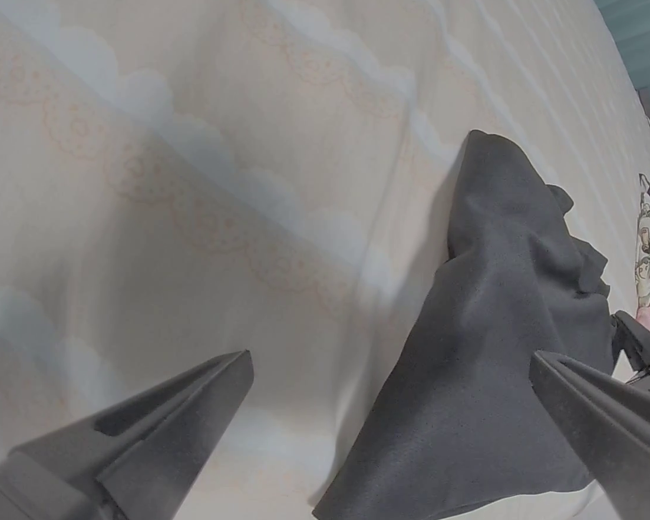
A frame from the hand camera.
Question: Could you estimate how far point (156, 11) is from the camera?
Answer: 8.2 cm

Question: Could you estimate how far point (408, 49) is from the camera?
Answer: 13.5 cm

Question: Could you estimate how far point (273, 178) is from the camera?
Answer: 10.7 cm

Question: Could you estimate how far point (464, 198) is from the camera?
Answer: 13.9 cm

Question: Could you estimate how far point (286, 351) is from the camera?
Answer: 10.9 cm

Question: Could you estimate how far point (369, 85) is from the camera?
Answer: 12.4 cm

